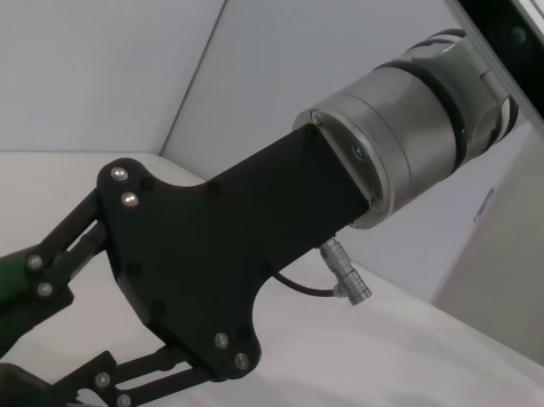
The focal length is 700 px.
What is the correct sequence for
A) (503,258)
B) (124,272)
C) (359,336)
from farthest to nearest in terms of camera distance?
(503,258) > (359,336) > (124,272)

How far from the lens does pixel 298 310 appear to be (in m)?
0.604

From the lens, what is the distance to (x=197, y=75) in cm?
88.1

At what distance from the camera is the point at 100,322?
1.402ft

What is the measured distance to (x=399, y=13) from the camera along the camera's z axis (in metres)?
0.805

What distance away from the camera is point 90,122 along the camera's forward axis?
0.723 meters

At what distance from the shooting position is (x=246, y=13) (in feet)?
2.821

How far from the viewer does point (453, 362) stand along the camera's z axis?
659 millimetres

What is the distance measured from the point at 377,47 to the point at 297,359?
438 millimetres

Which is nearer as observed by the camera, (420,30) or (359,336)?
(359,336)

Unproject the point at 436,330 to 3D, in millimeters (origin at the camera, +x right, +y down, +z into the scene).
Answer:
(172, 133, 733)

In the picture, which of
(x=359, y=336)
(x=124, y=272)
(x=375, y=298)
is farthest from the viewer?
(x=375, y=298)

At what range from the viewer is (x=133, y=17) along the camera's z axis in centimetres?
70.7

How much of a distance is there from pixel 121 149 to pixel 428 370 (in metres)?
0.425

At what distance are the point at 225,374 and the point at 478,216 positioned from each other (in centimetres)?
61.1

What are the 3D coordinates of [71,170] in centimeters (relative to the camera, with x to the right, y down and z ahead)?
(-19.4, -3.2, 67.6)

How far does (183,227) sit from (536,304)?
1.739 m

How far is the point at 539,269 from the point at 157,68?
1303 millimetres

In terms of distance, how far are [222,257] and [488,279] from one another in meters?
1.569

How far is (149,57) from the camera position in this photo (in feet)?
2.532

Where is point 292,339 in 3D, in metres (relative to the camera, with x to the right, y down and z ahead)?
(0.015, 0.105, 0.537)

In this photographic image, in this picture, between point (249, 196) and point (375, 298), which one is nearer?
point (249, 196)
